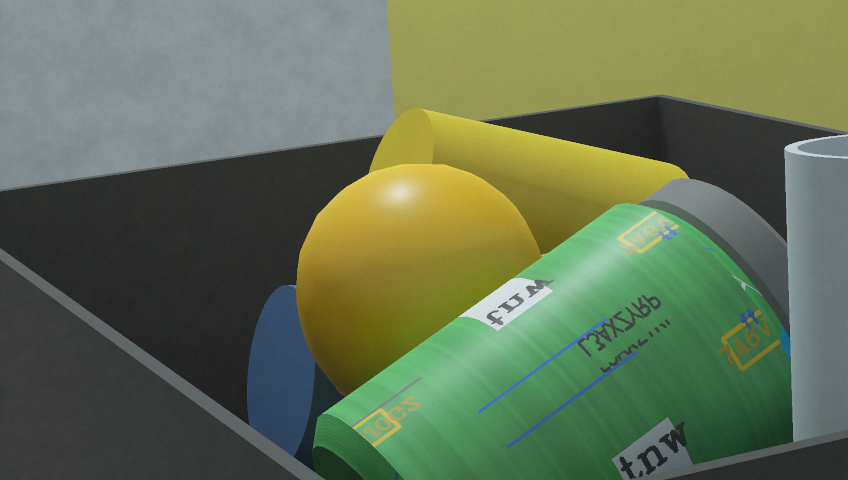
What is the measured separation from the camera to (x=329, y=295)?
61.0 cm

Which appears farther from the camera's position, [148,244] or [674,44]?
[674,44]

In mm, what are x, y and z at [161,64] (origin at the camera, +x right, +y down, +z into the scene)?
(-402, -269, 3200)

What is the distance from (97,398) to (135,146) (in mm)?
2720

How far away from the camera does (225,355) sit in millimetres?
780

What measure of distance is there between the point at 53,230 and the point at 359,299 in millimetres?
183

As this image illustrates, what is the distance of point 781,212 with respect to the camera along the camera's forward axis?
77.3 centimetres

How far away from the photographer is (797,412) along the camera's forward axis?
50.1 centimetres

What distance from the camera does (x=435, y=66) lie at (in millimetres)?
1745

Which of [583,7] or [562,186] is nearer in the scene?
[562,186]

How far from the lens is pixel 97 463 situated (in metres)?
0.553

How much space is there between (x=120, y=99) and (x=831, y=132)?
100.79 inches

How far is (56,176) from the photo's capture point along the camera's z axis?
3249 mm

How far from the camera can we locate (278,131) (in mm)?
3212

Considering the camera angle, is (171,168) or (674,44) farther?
(674,44)

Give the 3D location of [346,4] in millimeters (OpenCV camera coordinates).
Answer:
(-117, -356, 3163)

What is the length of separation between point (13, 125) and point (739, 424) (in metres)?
2.804
